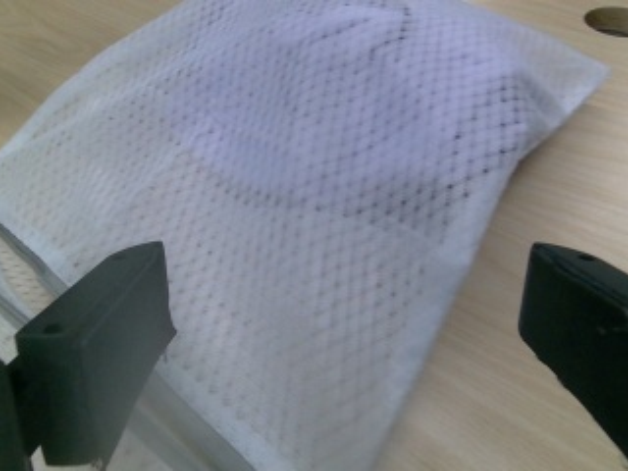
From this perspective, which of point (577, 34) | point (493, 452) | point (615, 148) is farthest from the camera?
point (577, 34)

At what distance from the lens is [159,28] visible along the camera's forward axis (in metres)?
0.28

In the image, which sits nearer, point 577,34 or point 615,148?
point 615,148

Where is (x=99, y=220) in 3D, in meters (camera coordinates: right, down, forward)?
(-0.108, -0.007, 0.212)

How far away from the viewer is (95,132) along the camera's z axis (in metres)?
0.24

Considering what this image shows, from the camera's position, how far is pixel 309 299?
6.80 inches

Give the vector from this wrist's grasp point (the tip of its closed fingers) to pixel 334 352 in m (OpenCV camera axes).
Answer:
(0.001, 0.037, 0.048)

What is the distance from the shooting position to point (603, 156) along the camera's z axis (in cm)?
23.3

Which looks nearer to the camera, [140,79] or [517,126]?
[517,126]

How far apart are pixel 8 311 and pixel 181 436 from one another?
10.4 centimetres

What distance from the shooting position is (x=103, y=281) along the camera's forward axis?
0.08m

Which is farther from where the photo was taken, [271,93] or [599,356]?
[271,93]

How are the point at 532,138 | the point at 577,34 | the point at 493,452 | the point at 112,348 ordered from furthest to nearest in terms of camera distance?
the point at 577,34 > the point at 532,138 > the point at 493,452 > the point at 112,348

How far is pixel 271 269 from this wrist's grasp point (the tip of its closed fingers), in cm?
7.5

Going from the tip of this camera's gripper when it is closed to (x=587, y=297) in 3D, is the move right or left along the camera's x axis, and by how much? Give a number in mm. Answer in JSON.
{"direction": "right", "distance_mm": 41}

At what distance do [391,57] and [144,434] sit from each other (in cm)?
19.1

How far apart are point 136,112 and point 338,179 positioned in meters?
0.13

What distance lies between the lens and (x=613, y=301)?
0.07m

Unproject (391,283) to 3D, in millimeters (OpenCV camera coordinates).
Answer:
(31, 19, 171)

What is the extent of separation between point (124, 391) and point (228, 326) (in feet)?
0.32

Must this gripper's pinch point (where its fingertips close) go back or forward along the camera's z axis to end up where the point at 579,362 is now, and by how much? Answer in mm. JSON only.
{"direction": "back", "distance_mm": 35}

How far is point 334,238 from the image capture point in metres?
0.18

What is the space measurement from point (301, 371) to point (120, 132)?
17.4 cm

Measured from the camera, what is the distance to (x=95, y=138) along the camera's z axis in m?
0.24

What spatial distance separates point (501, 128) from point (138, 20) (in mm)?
343

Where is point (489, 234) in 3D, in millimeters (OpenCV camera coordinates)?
(84, 0, 207)

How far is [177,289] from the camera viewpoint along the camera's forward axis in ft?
0.60
